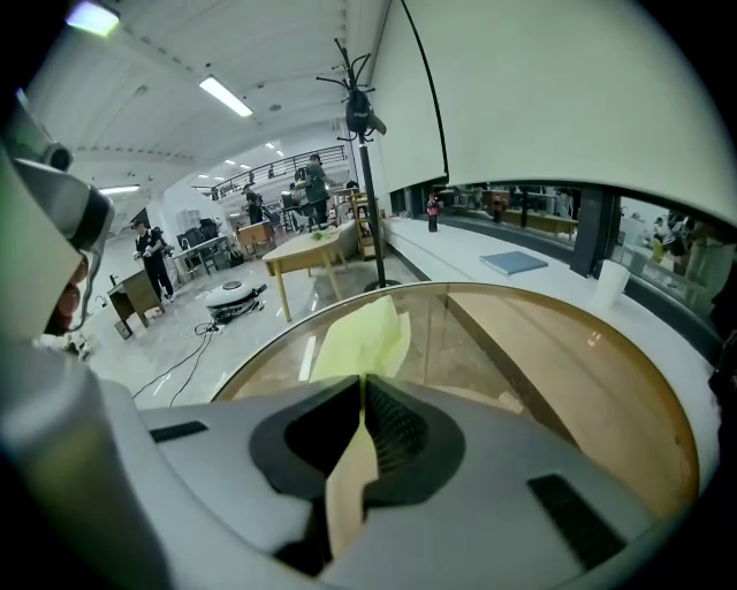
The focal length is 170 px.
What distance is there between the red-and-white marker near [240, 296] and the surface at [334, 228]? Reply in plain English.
I can't find the red-and-white marker in this picture.
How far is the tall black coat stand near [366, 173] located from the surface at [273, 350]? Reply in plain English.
Looks like 1.08 m.
